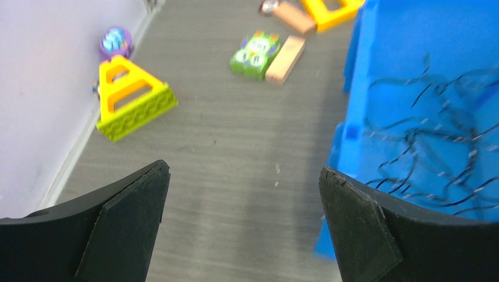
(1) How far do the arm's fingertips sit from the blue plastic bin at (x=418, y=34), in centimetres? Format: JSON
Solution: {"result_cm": 24.2}
